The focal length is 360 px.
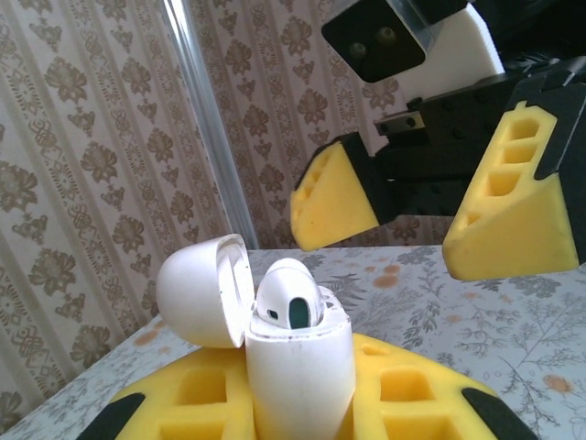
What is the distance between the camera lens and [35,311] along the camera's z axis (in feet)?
1.68

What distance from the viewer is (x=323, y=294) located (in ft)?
0.25

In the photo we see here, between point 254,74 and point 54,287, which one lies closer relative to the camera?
point 54,287

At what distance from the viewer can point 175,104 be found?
77.1cm

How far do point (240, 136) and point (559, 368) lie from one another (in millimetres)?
709

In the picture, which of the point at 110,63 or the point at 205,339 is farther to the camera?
the point at 110,63

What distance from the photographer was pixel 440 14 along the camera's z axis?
0.15 m

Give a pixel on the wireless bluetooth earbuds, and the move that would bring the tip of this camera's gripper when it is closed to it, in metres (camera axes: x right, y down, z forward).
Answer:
(287, 299), offset (-0.003, -0.020, -0.028)

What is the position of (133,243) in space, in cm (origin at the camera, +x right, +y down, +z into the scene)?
(-30.2, 4.2, 65.8)

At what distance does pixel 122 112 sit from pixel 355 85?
437 mm

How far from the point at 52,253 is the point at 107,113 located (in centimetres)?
26.1

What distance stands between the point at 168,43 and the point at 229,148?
25.4 cm

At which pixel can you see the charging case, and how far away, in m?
(299, 380), 0.060 m

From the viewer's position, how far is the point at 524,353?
373 millimetres

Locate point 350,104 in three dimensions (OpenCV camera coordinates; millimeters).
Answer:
(104, -224, 685)

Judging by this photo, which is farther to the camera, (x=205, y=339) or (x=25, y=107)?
(x=25, y=107)

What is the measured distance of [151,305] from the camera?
68.1 cm

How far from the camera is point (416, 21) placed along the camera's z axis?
0.15 meters

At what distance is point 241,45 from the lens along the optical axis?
74.1cm
